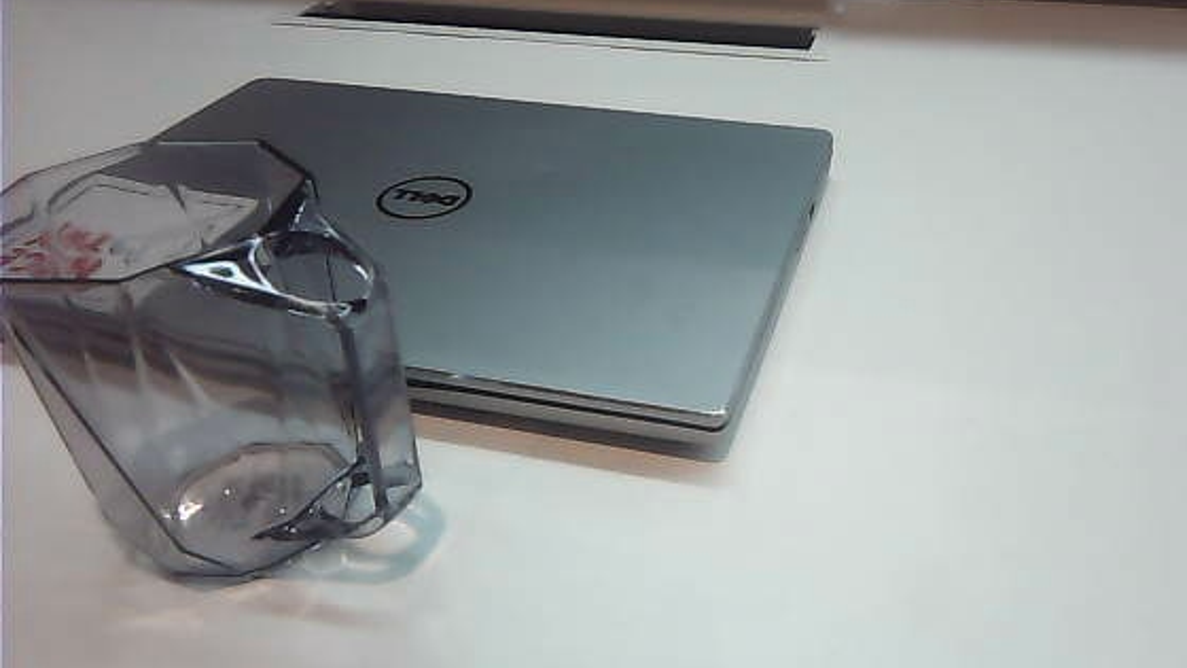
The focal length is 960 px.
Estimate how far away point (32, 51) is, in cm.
64.4
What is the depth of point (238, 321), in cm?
21.8
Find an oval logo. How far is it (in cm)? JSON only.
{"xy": [420, 198], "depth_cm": 41.6}
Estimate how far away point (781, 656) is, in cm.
24.8
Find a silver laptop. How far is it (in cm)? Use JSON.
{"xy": [586, 261], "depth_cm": 37.1}
